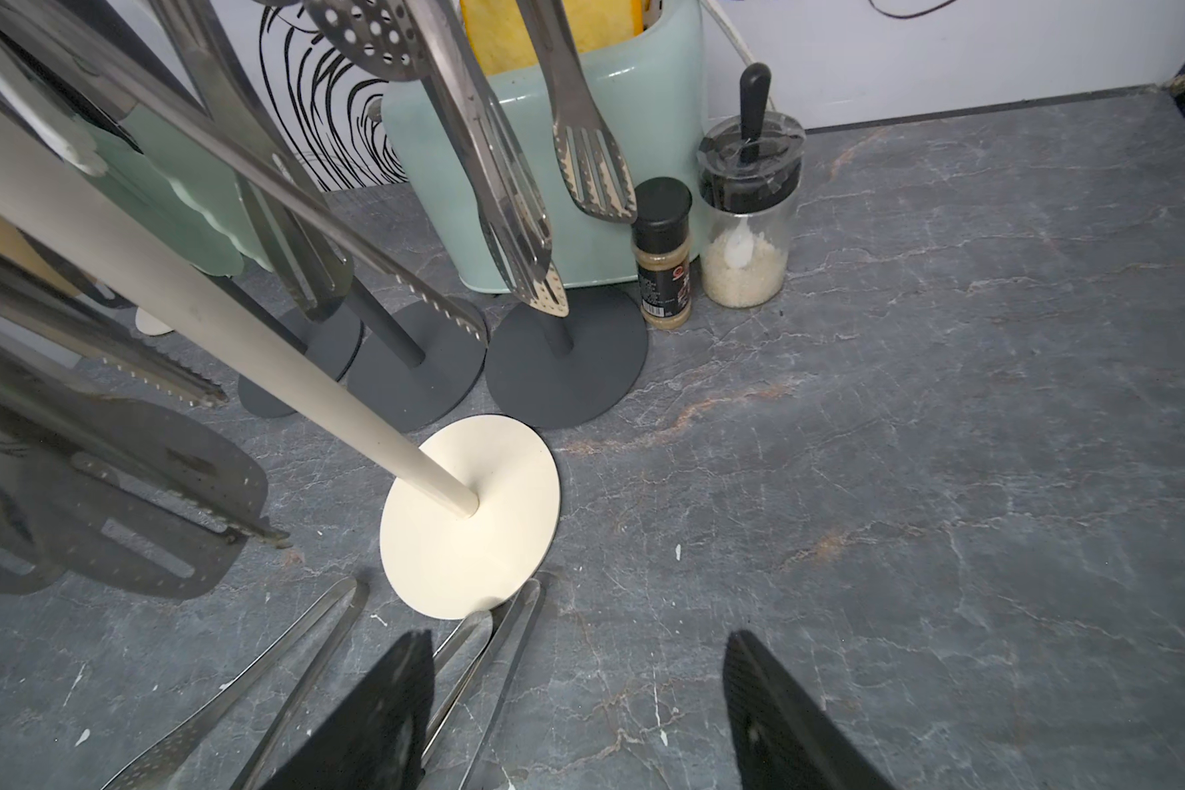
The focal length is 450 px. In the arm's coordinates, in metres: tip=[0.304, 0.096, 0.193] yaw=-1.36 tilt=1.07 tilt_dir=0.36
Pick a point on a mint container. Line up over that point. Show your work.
Mint container: pixel (671, 114)
Where the gripper would land: (667, 692)
Gap right in the image ≈ 0.043 m
Gap up in the image ≈ 0.277 m
Image right, in the arm's axes = (cos(yaw), sin(yaw)) = (cos(-1.36), sin(-1.36)) = (0.209, -0.978)
Image up, in the arm's axes = (-sin(yaw), cos(yaw)) = (0.978, 0.209)
Move = gap right × image right + gap up × image up = 0.043 × (0.209, -0.978) + 0.277 × (0.978, 0.209) = (0.280, 0.016) m
Goal = tip + move = (0.304, 0.096) + (0.280, 0.016) = (0.584, 0.112) m
Length of the move = √(0.280² + 0.016²) = 0.280 m
Lined up already (within 0.02 m)? 0.280 ≥ 0.02, so no
